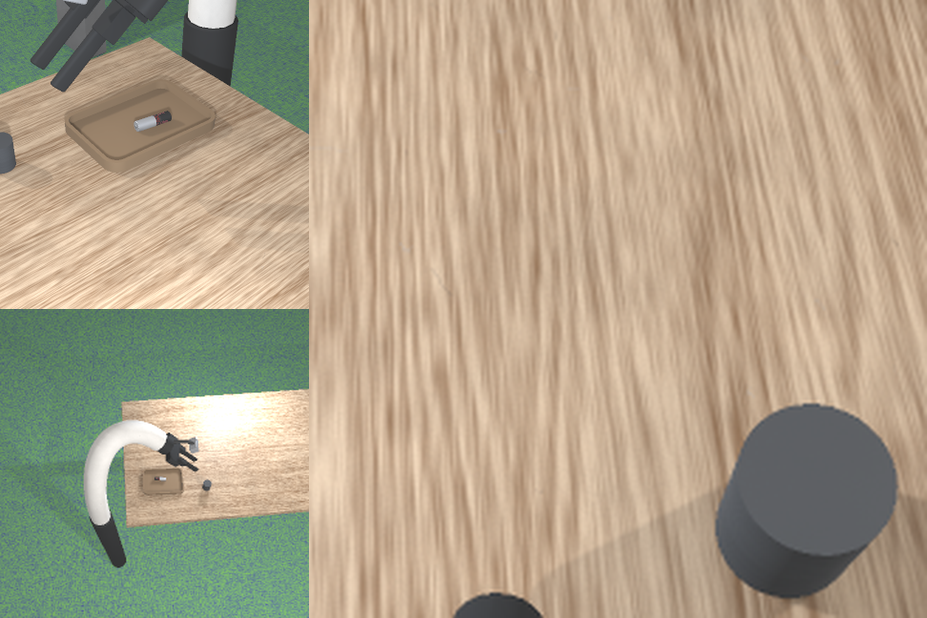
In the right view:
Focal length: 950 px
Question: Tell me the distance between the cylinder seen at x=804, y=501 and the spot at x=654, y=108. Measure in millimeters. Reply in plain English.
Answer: Straight-line distance, the cylinder seen at x=804, y=501 to the spot at x=654, y=108: 146 mm.

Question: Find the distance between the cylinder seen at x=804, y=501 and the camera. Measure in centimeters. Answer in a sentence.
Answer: The cylinder seen at x=804, y=501 sits 19.6 cm from the camera.

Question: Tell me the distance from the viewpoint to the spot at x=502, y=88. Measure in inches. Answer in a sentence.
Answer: The estimated depth of the spot at x=502, y=88 from the camera is 11.8 in.

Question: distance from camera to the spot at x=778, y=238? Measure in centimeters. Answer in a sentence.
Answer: Relative to the camera, the spot at x=778, y=238 sits at a depth of 27.6 cm.

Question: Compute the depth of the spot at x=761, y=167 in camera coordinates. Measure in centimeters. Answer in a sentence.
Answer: Seen from the camera, the spot at x=761, y=167 lies at a depth of 28.9 cm.

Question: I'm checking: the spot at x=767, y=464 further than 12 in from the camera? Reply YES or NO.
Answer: NO

